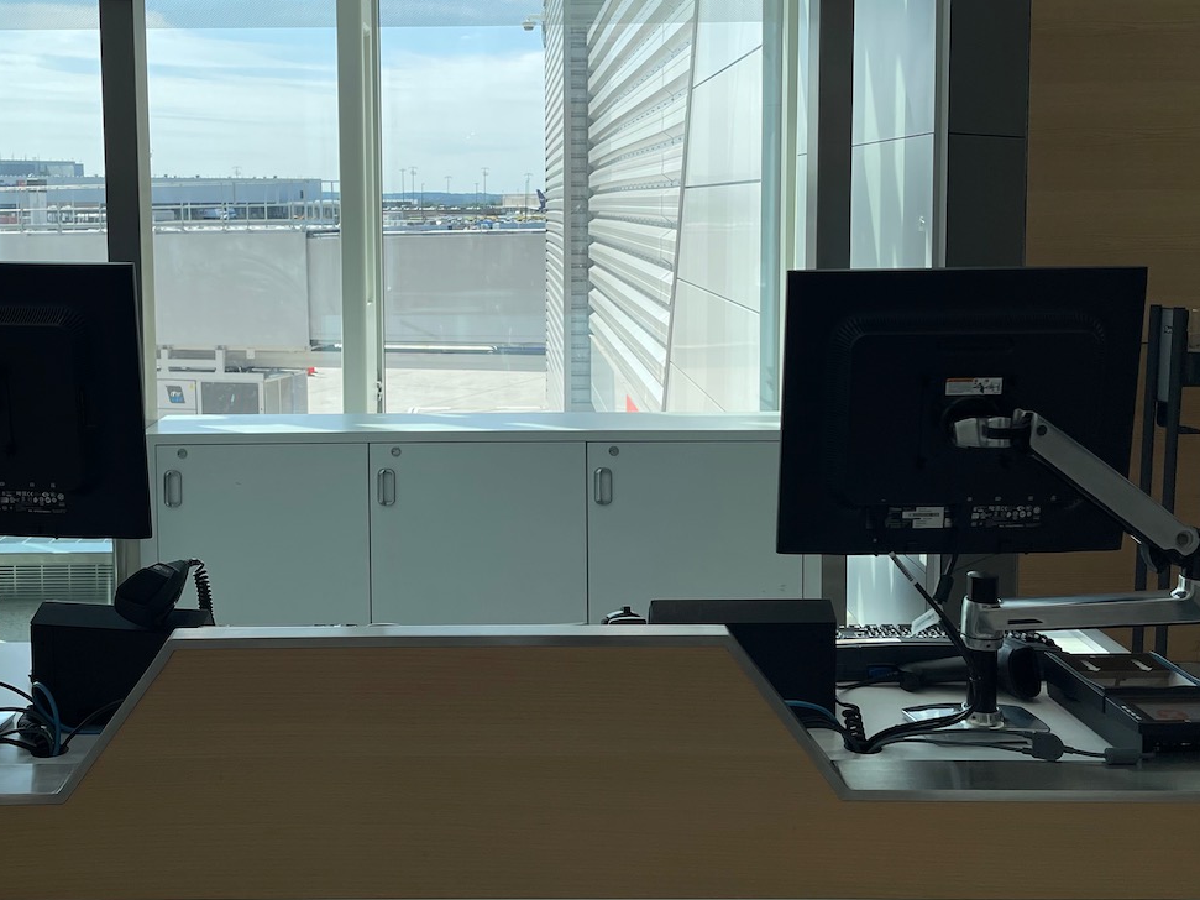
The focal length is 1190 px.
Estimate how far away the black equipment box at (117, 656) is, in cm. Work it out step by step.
Edge pixels: (30, 623), (212, 623)
Physical span ~ 26.4 cm
Apparent span = 212 - 30 = 182 px
Distance from the camera = focal length * physical span / apparent span = 1190 * 26.4 / 182 = 172.6 cm
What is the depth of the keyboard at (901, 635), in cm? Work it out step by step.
Edge pixels: (836, 641), (953, 641)
Physical span ~ 20.7 cm
Apparent span = 953 - 836 = 117 px
Distance from the camera = focal length * physical span / apparent span = 1190 * 20.7 / 117 = 210.5 cm
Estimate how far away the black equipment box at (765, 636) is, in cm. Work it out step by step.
Edge pixels: (648, 622), (837, 626)
Physical span ~ 26.8 cm
Apparent span = sqrt((837 - 648)**2 + (626 - 622)**2) = 189 px
Distance from the camera = focal length * physical span / apparent span = 1190 * 26.8 / 189 = 168.7 cm
